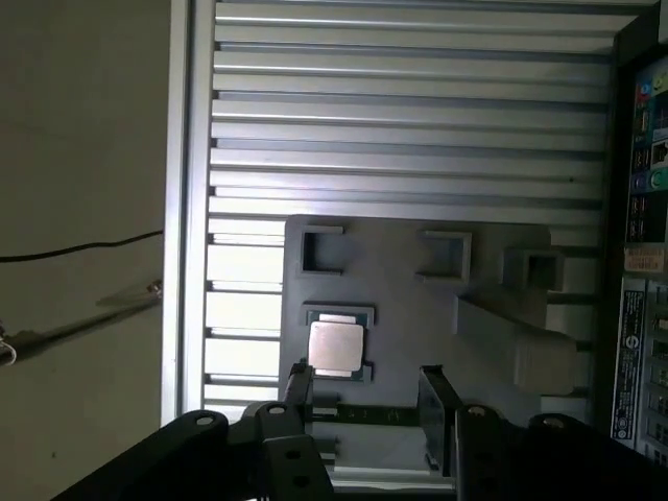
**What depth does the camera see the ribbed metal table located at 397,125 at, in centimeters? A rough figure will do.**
34 cm

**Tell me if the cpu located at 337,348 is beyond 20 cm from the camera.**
yep

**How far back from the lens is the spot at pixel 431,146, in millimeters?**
338 mm

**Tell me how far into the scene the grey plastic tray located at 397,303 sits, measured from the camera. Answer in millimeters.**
336 mm

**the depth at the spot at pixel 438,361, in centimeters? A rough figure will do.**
34 cm

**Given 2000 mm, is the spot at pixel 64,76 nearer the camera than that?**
yep

